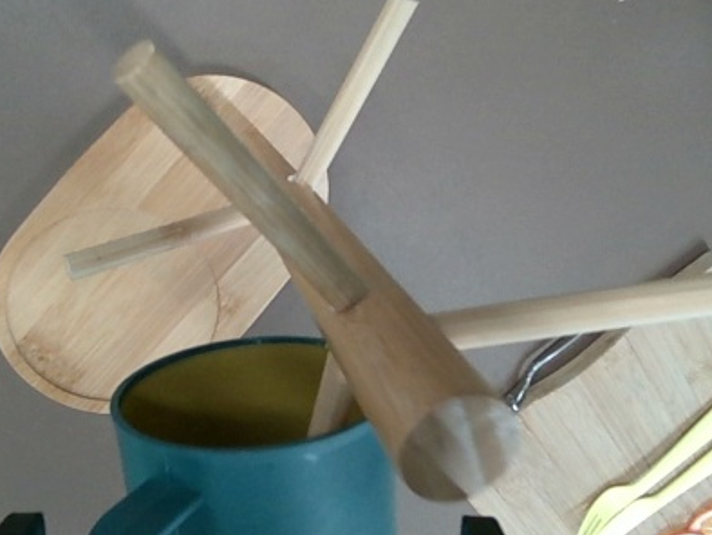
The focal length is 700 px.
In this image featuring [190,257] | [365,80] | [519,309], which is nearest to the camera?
[519,309]

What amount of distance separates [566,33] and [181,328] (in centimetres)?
28.2

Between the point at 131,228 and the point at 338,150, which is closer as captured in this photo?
the point at 131,228

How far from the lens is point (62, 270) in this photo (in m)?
0.373

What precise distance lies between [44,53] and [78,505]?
0.279 metres

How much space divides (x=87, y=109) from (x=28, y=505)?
0.831ft

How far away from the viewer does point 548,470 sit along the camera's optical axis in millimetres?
514

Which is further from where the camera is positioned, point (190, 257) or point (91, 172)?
point (190, 257)

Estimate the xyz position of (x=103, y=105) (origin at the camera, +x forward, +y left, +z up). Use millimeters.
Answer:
(359, 132, 85)

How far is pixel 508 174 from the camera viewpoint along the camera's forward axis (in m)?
0.441

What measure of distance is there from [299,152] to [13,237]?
0.160 metres

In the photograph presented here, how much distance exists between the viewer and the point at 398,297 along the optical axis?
165 millimetres

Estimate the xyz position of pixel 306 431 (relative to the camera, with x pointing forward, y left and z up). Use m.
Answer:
(0.198, 0.014, -0.047)

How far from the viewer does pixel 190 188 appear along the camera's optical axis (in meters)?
0.378

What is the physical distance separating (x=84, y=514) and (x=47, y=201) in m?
0.212

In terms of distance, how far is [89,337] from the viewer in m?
0.391

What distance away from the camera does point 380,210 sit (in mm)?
425

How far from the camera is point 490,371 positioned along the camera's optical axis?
0.489m

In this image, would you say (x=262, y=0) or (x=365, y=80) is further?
(x=262, y=0)

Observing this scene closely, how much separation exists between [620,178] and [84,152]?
1.077 feet

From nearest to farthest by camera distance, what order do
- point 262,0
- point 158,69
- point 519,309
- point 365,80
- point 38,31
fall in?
1. point 158,69
2. point 519,309
3. point 365,80
4. point 38,31
5. point 262,0

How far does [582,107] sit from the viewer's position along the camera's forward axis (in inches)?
17.30

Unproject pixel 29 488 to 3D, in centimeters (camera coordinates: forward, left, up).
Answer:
(42.1, 20.6, -14.0)
